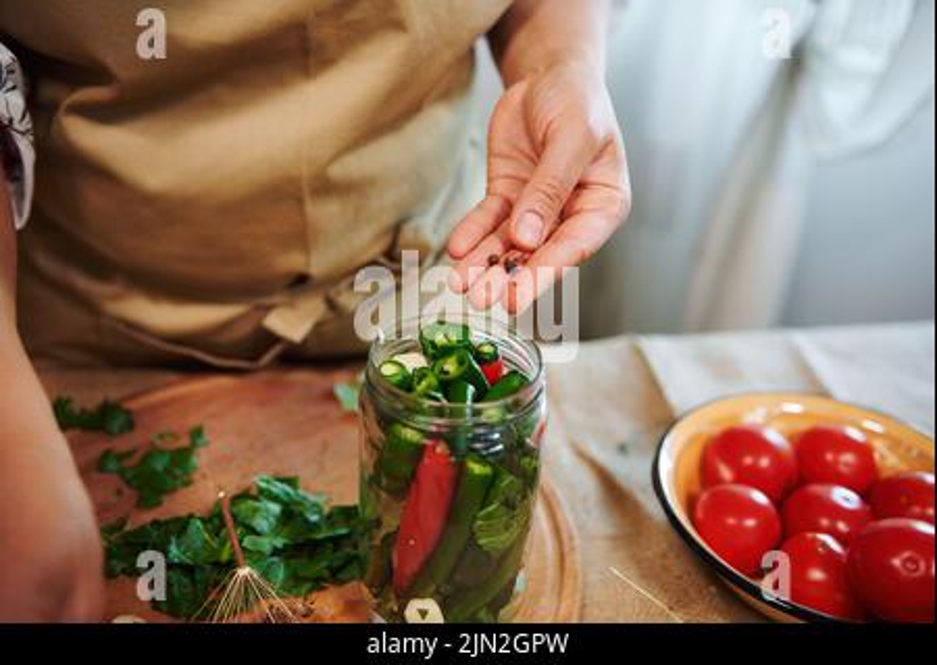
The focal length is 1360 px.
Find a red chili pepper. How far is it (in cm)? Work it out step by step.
Position in the image: (423, 513)
Opposite edges: (398, 595), (444, 445)
Apparent span = √((444 - 398)² + (595 - 445)²) = 157 px
True span ≈ 7.3 cm
Distance = focal length × true span / apparent span = 1360 × 7.3 / 157 = 63.2 cm
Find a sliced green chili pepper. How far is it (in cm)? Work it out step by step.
Position in the image: (457, 526)
Opposite edges: (423, 597), (484, 461)
Apparent span = √((484 - 423)² + (597 - 461)²) = 149 px
True span ≈ 6.9 cm
Distance = focal length × true span / apparent span = 1360 × 6.9 / 149 = 63.0 cm
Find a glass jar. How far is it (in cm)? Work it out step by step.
Position in the image: (450, 486)
Opposite edges: (438, 620), (461, 319)
Apparent span = √((461 - 438)² + (620 - 319)²) = 302 px
True span ≈ 14.3 cm
Distance = focal length × true span / apparent span = 1360 × 14.3 / 302 = 64.4 cm
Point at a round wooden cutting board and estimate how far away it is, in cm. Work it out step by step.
Position in the image: (290, 449)
Opposite edges: (69, 436), (577, 549)
Apparent span = √((577 - 69)² + (549 - 436)²) = 520 px
True span ≈ 30.7 cm
Distance = focal length × true span / apparent span = 1360 × 30.7 / 520 = 80.3 cm
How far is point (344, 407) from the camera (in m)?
0.84
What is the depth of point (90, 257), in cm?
81.3
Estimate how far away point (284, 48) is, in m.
0.73
